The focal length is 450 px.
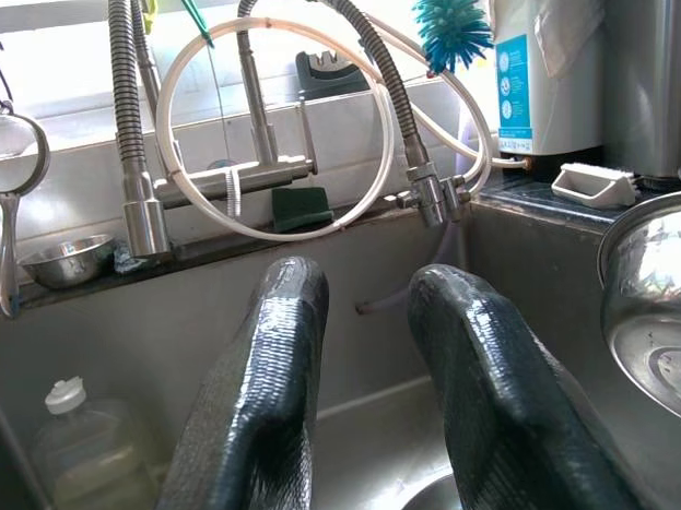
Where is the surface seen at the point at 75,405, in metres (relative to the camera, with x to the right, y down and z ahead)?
(-0.225, 0.128, 0.370)

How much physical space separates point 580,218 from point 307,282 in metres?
0.333

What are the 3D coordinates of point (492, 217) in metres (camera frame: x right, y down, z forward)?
(0.160, -0.039, 0.454)

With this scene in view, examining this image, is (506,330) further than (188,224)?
No

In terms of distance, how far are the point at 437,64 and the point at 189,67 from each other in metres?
0.252

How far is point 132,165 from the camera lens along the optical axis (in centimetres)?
26.0

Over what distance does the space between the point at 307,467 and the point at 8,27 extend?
1.807ft

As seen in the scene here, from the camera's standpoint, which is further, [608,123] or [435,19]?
[608,123]

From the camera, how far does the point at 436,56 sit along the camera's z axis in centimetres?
37.0

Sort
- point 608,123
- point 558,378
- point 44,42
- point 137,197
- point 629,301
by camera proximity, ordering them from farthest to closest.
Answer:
point 44,42 > point 608,123 > point 137,197 > point 629,301 > point 558,378

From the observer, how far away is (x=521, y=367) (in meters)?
0.062

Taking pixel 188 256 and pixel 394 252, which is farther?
pixel 394 252

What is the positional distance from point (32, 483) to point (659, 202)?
0.575 meters

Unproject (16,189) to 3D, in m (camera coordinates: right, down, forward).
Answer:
(-0.310, -0.063, 0.415)

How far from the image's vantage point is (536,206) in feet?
1.304

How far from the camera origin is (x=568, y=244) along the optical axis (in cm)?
36.1

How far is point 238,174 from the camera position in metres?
0.450

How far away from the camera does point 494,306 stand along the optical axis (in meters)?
0.073

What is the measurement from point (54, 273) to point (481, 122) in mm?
433

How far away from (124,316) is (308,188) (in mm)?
242

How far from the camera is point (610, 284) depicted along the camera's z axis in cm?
24.2

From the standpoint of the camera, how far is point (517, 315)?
72 mm

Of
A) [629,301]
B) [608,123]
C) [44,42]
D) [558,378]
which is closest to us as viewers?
[558,378]
